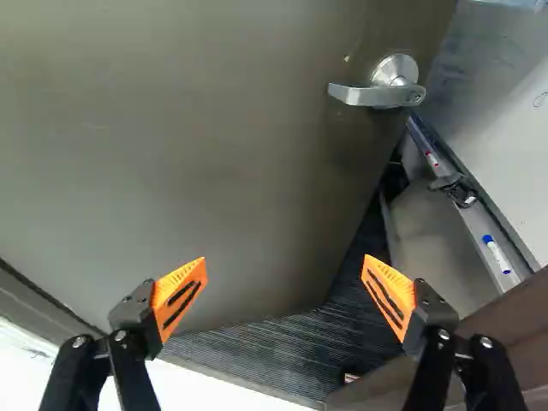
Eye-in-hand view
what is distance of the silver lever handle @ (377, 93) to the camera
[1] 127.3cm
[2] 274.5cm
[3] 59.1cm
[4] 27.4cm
[4]
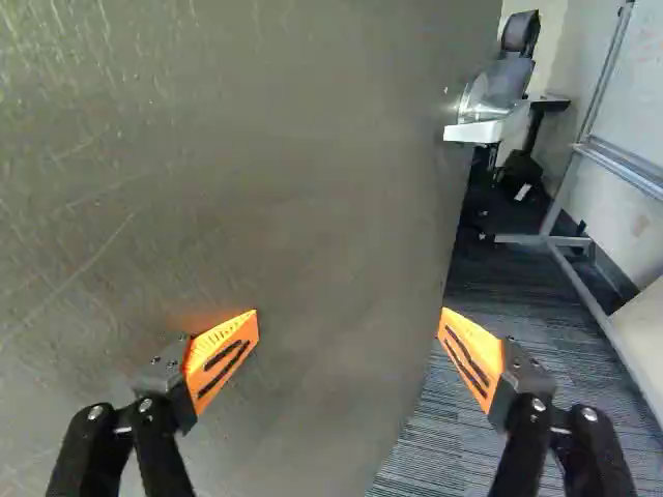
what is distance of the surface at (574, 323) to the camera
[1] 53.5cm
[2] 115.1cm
[2]
